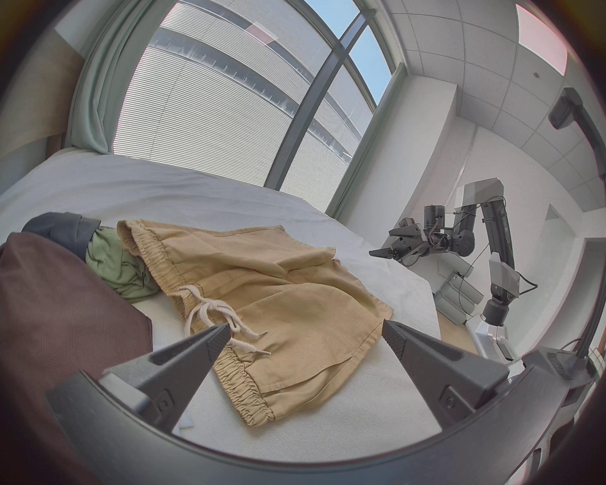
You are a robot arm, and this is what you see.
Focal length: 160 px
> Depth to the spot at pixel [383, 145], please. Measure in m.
Depth: 1.818 m.
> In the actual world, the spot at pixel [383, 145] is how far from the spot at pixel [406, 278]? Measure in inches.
roughly 72.8 in
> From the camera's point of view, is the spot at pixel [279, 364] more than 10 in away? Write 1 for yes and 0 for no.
0
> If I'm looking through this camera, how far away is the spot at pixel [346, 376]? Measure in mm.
Close to 187 mm.
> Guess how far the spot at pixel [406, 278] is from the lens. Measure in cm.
Roughly 82.2 cm.
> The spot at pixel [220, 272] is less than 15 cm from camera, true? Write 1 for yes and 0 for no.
0
